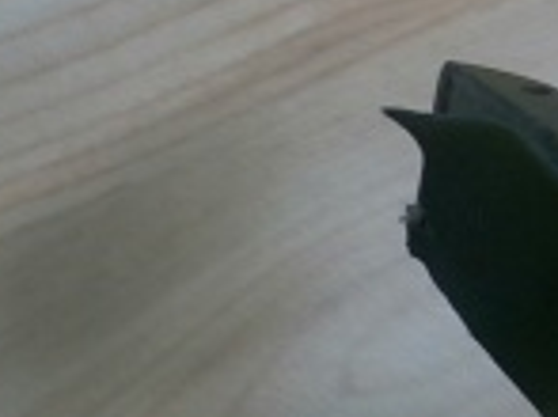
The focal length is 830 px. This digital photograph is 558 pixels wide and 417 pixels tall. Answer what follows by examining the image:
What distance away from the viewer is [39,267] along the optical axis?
0.424 feet

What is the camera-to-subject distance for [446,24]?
147 mm

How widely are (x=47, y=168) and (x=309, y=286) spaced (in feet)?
0.153

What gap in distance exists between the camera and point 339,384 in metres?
0.141

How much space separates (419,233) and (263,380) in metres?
0.039

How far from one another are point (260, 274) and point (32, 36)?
5.4 cm

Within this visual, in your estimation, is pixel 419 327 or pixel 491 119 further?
pixel 419 327

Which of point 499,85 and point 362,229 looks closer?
point 499,85

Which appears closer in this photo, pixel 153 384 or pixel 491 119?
pixel 491 119

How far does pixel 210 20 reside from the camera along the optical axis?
0.450ft

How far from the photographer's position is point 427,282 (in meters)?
0.145

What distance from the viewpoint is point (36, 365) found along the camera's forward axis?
12.9cm

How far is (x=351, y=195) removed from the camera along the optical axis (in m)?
0.142

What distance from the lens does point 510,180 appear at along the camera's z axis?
0.315 feet

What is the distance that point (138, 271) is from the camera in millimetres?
133

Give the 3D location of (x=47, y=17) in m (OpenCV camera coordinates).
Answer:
(-0.038, -0.032, 0.130)

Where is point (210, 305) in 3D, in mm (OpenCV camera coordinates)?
(-12, 16, 136)

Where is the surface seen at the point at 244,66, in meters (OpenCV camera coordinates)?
(-0.006, -0.024, 0.138)

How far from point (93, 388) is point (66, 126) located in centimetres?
4.2
